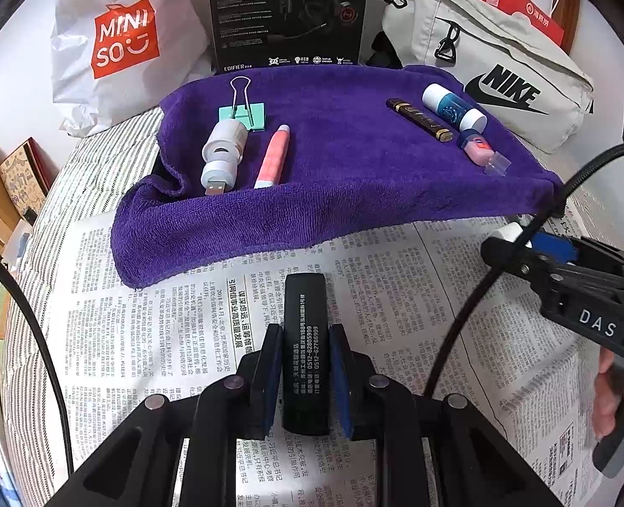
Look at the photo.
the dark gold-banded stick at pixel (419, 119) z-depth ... 22.4 centimeters
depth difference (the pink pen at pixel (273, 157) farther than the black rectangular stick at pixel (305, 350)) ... 5.4 centimeters
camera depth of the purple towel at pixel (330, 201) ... 13.2 centimeters
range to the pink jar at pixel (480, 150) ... 19.2 centimeters
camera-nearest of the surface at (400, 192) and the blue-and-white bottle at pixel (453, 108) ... the surface at (400, 192)
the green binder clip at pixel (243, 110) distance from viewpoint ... 20.0 centimeters
